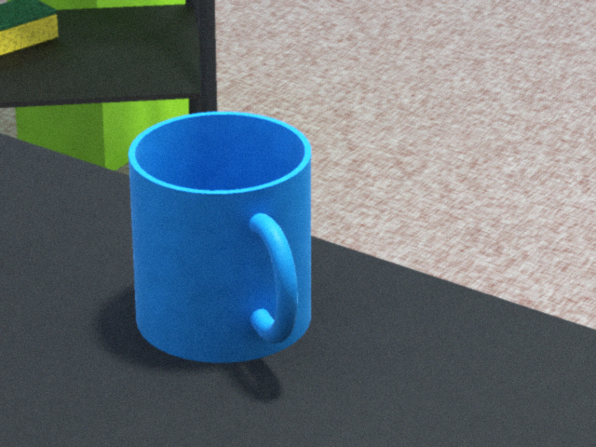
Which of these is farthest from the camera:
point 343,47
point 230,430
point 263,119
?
point 343,47

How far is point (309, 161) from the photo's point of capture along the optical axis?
0.99 m

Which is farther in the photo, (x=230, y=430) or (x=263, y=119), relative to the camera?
(x=263, y=119)

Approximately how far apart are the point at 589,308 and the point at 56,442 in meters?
1.47

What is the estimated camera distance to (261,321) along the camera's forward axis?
98.9 centimetres

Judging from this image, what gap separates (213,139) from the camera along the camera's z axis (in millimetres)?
1042

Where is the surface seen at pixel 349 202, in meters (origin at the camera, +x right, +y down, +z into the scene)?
(0.065, -0.026, 2.571)

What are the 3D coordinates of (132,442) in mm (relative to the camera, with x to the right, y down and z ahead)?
(-76, 101, 945)

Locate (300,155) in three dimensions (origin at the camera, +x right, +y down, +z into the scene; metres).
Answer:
(0.001, -0.034, 1.015)

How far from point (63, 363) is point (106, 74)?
125.9 cm

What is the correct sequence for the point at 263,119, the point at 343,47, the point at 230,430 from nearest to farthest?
the point at 230,430 → the point at 263,119 → the point at 343,47

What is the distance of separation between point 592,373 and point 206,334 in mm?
189

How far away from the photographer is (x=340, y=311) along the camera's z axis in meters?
1.05

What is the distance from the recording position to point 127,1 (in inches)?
100.91

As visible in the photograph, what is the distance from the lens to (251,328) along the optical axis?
999mm

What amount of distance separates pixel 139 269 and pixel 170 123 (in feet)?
0.25

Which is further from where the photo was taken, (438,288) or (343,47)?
(343,47)

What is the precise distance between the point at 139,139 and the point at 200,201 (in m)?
0.07

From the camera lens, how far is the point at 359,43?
300.6 centimetres

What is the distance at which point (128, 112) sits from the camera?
2629 mm

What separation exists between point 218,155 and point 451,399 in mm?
179

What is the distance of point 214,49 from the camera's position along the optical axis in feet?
7.12
